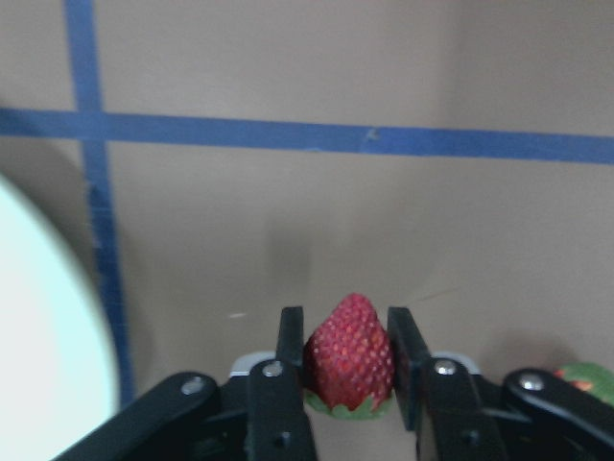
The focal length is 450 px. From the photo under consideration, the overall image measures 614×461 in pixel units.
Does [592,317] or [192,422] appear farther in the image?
[592,317]

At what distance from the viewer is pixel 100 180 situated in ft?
0.54

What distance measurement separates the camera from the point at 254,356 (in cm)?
12.4

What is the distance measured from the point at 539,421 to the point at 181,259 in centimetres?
13.2

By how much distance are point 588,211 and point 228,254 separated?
13.9cm

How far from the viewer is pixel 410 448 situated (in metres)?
0.20

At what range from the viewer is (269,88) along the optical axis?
157mm

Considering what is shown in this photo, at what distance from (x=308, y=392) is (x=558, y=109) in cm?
13.0

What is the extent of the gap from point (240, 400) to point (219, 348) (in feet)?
0.28

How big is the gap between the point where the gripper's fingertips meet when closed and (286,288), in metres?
0.03

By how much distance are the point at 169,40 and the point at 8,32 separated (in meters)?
0.05

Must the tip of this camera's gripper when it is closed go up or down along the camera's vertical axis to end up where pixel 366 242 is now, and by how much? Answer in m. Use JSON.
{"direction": "up", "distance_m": 0.033}

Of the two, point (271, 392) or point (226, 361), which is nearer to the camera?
point (271, 392)

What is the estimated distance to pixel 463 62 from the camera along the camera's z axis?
0.506 feet

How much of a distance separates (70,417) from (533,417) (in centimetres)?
17.4

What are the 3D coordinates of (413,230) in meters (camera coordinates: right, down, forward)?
(0.038, 0.000, 0.173)

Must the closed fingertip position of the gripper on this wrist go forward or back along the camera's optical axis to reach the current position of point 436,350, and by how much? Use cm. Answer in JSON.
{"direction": "forward", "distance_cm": 3.0}

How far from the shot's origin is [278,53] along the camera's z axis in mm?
153

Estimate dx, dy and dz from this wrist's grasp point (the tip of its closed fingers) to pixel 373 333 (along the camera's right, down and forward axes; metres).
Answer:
(0.007, -0.006, -0.021)

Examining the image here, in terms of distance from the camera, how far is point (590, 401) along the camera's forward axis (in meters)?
0.10

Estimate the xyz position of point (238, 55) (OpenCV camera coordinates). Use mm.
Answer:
(-26, -59, 153)

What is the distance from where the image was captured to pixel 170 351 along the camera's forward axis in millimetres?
189

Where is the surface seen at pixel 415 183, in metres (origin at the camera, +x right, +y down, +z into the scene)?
(0.038, -0.017, 0.167)

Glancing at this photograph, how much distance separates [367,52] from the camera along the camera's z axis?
15.3 centimetres

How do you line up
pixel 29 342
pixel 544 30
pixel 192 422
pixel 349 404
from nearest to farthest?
1. pixel 192 422
2. pixel 349 404
3. pixel 544 30
4. pixel 29 342

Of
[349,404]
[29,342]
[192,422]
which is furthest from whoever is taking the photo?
[29,342]

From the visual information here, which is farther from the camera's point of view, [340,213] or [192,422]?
[340,213]
